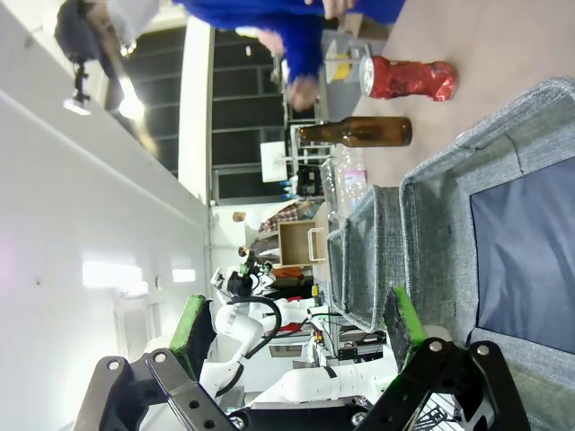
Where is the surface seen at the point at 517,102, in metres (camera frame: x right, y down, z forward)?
(0.150, -0.078, 0.167)

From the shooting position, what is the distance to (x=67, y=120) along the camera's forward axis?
2.015 meters

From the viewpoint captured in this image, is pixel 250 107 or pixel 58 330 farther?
pixel 250 107

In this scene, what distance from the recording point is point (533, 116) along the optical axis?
179 millimetres

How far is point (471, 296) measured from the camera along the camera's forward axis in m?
0.350

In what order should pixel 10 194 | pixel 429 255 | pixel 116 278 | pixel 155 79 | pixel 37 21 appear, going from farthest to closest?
pixel 155 79 > pixel 116 278 > pixel 37 21 > pixel 10 194 > pixel 429 255

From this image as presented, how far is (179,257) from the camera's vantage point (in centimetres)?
436.0

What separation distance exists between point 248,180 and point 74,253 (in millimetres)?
3905

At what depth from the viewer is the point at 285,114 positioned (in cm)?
581.4

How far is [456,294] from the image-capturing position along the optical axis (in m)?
0.376

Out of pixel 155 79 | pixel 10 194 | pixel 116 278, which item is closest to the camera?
pixel 10 194

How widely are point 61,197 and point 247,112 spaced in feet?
14.191

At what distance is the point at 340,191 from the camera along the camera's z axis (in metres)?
1.131

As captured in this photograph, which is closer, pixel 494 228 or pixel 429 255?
pixel 494 228

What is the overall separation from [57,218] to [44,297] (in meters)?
0.573

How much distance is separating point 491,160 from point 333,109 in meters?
4.876

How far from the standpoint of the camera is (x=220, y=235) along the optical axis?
575.7 cm

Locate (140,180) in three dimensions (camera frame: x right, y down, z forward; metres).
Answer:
(-1.611, -0.451, 3.316)

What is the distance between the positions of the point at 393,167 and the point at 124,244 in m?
2.931

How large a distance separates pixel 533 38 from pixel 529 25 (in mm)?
14

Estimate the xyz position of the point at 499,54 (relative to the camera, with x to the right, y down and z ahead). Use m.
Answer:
(0.220, -0.175, 0.260)

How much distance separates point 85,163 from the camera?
2.315 m

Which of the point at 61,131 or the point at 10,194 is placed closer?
the point at 10,194
